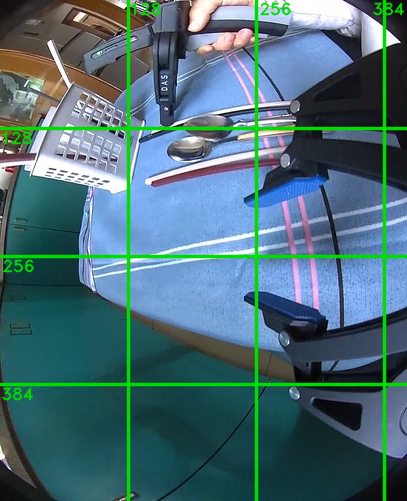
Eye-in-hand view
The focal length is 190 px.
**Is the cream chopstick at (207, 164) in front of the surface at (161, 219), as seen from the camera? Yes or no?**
Yes

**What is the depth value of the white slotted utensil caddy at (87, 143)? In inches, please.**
Approximately 8.0 inches

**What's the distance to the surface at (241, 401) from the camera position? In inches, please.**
Approximately 15.7 inches

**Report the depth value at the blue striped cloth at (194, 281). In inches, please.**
Approximately 7.6 inches

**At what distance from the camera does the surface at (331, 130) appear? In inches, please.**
Approximately 4.7 inches

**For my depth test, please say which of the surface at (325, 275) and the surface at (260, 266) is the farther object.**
The surface at (260, 266)

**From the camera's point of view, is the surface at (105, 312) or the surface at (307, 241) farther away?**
The surface at (105, 312)

